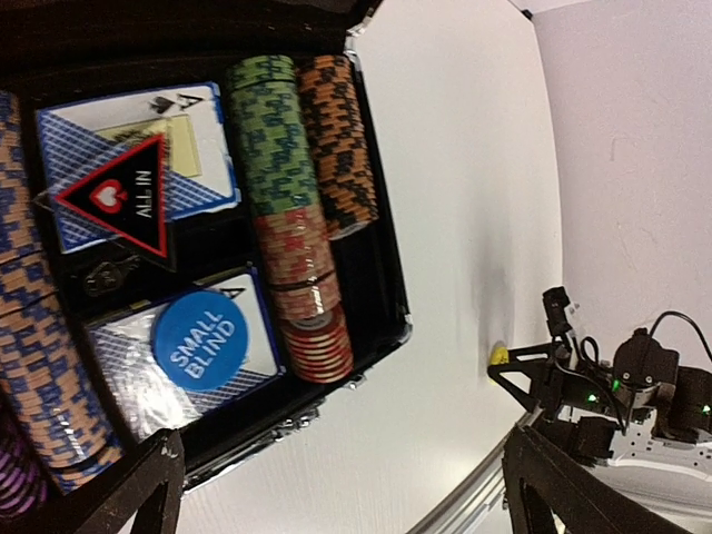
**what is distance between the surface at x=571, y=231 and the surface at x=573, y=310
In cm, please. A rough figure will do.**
35 cm

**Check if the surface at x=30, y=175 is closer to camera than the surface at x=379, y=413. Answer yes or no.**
yes

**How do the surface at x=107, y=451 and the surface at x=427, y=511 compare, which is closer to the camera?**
the surface at x=107, y=451

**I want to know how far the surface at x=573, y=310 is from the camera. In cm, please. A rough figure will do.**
37 cm

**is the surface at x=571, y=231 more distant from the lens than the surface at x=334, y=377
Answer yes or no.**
yes

